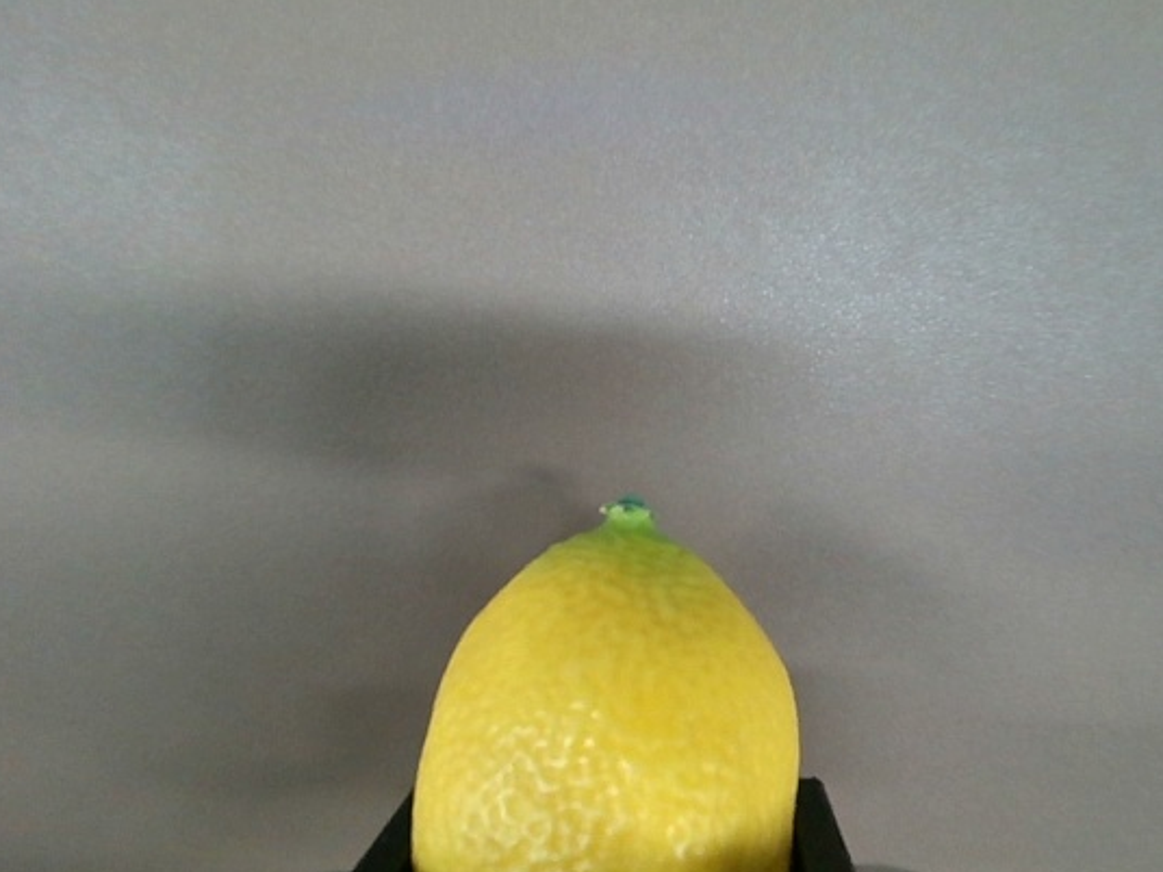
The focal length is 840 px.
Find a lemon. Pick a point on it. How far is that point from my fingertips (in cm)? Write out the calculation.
Where the fingertips would meet: pixel (617, 812), depth ≈ 16.4 cm
Lemon: pixel (608, 768), depth ≈ 10.9 cm
Ahead = object depth − fingertip depth = 10.9 − 16.4 = -5.5 cm
Right of the fingertips ≈ 0.2 cm
Down from the fingertips ≈ -2.6 cm
Straight-line distance = √(ahead² + right² + down²) = √((-5.5)² + 0.2² + (-2.6)²) = 6.1 cm
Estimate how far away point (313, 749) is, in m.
0.204
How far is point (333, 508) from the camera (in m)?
0.192
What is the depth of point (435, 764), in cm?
12.2
